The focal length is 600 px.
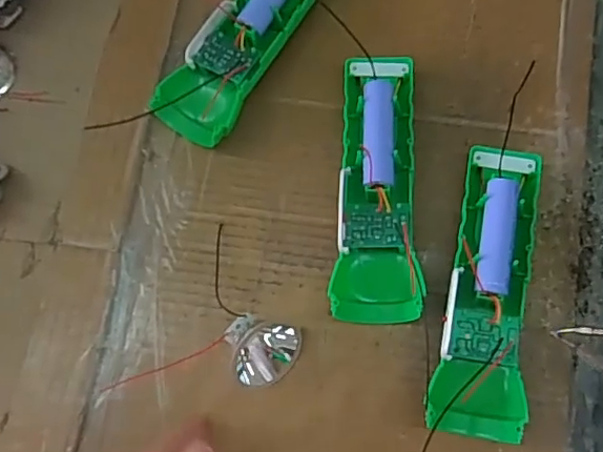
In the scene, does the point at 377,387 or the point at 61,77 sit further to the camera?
the point at 61,77

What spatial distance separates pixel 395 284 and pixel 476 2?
18.8 cm

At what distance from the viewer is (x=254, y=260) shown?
0.37 m

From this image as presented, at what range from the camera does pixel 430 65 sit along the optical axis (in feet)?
1.21

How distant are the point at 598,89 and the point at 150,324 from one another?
30.3 cm

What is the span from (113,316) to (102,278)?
24 mm

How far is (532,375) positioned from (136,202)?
0.26 m

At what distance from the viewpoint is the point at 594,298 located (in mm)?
329

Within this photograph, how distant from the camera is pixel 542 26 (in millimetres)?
359

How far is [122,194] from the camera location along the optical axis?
377 mm

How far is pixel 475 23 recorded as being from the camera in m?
0.37

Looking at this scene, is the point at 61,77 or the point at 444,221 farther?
the point at 61,77

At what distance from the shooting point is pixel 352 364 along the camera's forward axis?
0.34 metres

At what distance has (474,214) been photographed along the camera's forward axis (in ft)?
1.08

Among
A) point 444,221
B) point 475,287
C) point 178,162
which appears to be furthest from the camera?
point 178,162

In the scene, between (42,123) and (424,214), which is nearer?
(424,214)

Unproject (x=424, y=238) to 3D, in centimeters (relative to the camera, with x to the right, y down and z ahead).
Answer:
(7.4, 0.7, 34.6)

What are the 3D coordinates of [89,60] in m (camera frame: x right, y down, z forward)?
(-0.132, -0.105, 0.399)

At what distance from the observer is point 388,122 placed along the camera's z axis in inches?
13.30

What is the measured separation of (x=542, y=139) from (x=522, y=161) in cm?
2.3

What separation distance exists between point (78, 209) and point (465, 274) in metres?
0.23

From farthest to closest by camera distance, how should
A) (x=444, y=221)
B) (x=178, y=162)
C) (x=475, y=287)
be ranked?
(x=178, y=162) > (x=444, y=221) > (x=475, y=287)

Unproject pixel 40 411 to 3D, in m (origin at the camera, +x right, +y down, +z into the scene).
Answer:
(-0.140, 0.102, 0.344)
